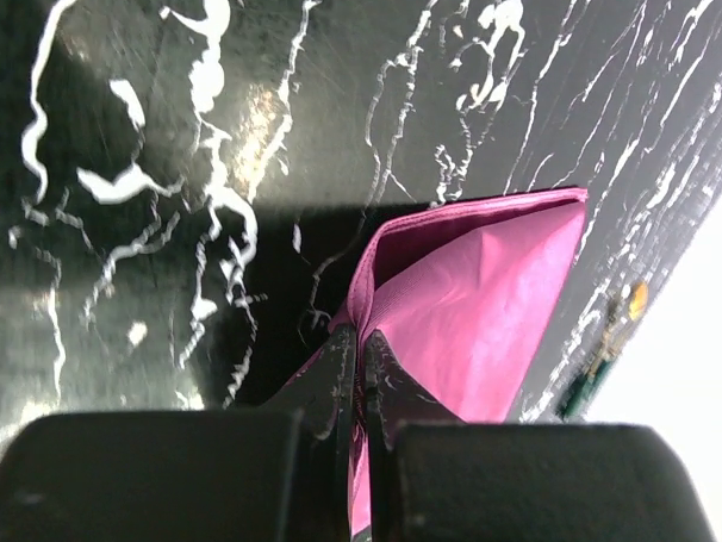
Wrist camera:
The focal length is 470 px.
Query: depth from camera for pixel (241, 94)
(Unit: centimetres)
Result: 12.7
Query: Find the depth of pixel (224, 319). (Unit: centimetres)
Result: 16.1
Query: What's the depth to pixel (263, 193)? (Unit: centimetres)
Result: 14.7
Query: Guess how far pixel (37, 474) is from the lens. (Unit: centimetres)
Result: 3.1
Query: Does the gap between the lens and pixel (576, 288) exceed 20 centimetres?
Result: yep
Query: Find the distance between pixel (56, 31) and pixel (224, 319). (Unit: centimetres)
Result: 9.4
